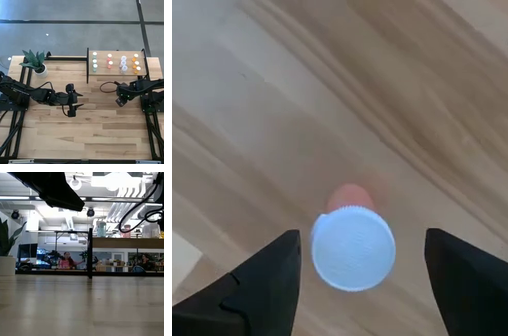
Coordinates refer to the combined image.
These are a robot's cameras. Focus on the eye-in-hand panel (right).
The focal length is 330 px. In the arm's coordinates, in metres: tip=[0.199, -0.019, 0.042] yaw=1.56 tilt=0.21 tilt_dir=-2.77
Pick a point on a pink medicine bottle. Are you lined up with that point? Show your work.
Pink medicine bottle: at (351, 244)
Going straight down, the gripper lands at: (368, 242)
Error right in the picture ≈ -0.006 m
Error up in the picture ≈ 0.002 m
Picture right, in the arm's axes = (cos(yaw), sin(yaw)) = (cos(1.56), sin(1.56)) = (0.011, 1.000)
Picture up, in the arm's axes = (-sin(yaw), cos(yaw)) = (-1.000, 0.011)
Move = error right * picture right + error up * picture up = -0.006 * (0.011, 1.000) + 0.002 * (-1.000, 0.011) = (-0.002, -0.006) m
New position = tip + move = (0.199, -0.019) + (-0.002, -0.006) = (0.197, -0.025) m
Length of the move = sqrt((-0.002)^2 + (-0.006)^2) = 0.006 m
Lined up (within 0.02 m)? 0.006 < 0.02, so yes
